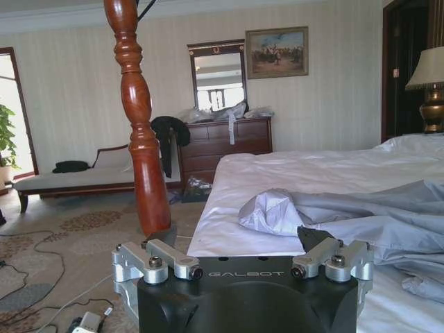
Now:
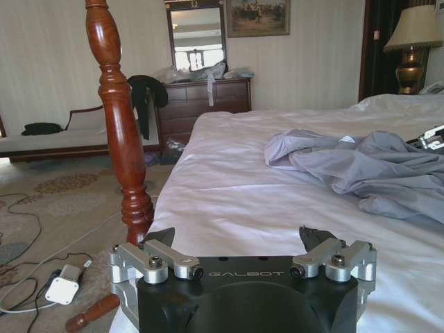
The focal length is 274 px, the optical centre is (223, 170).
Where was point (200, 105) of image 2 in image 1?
[222, 144]
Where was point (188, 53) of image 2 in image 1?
[209, 91]
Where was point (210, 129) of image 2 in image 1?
[233, 175]
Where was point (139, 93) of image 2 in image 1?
[162, 133]
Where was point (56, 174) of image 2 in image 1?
[81, 211]
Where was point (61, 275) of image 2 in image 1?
[81, 325]
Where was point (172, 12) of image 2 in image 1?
[195, 58]
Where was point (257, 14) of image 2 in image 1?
[275, 57]
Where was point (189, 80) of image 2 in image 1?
[210, 120]
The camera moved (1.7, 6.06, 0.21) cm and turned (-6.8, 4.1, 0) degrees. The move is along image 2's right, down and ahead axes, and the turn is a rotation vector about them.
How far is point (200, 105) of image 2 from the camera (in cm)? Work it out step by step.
Match in image 1: (222, 144)
Lens distortion: small
Without the rotation = (222, 144) rotated by (6.8, -4.1, 0) degrees = (202, 111)
Disparity in y = 111 − 105 = 6 px, too small to triangulate
Depth ≈ 328.3 cm
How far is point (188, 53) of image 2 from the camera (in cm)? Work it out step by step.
Match in image 1: (209, 91)
Lens distortion: small
Without the rotation = (209, 91) rotated by (6.8, -4.1, 0) degrees = (188, 54)
Disparity in y = 54 − 53 = 1 px, too small to triangulate
Depth ≈ 351.6 cm
